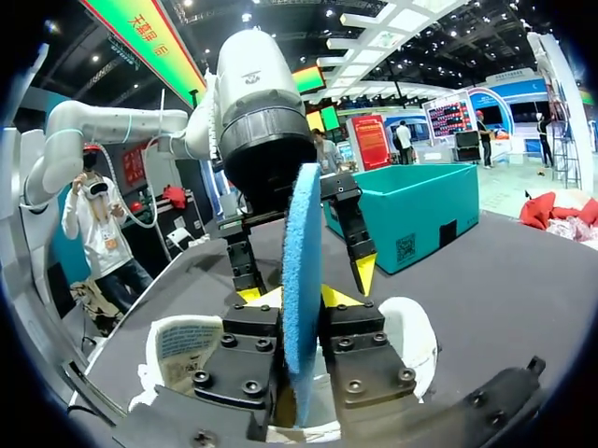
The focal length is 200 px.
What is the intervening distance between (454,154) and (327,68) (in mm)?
5767

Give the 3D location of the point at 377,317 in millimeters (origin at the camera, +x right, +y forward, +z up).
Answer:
(33, 74, -45)

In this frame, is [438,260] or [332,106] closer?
[438,260]

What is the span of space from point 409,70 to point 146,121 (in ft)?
31.95

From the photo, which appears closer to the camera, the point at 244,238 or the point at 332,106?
the point at 244,238

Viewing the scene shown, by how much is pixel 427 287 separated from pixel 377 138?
26.442 ft

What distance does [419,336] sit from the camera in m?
0.08

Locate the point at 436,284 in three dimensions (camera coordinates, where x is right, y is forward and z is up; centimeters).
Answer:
(20.7, 23.8, -10.5)

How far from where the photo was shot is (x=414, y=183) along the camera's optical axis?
0.55 meters

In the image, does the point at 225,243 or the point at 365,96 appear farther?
the point at 365,96

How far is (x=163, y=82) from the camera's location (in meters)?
3.94

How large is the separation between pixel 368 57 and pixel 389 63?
1.18 metres

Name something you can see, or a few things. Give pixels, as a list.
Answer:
- sneaker [182, 350]

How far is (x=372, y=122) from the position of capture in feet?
22.90

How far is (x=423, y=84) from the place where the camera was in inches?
246.20

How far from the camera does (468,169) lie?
300 mm

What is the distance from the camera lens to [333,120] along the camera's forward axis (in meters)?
7.67

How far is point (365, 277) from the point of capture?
0.16 m
